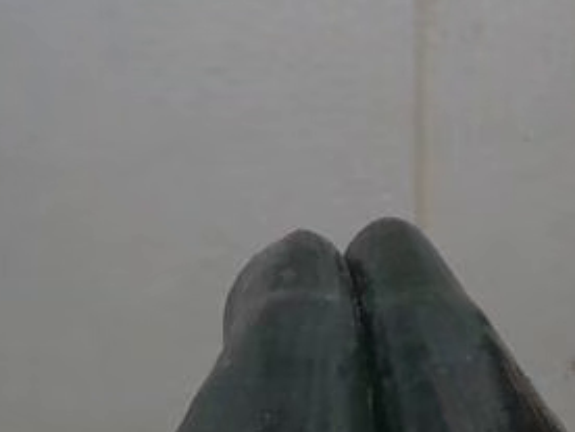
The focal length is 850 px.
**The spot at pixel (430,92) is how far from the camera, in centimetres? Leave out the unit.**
65.2

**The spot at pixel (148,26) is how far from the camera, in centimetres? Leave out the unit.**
68.0

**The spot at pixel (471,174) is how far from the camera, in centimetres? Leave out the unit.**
67.1

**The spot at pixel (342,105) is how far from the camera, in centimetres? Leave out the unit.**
67.1

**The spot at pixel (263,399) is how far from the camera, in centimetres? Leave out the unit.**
6.3

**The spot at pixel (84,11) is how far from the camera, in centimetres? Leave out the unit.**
68.8

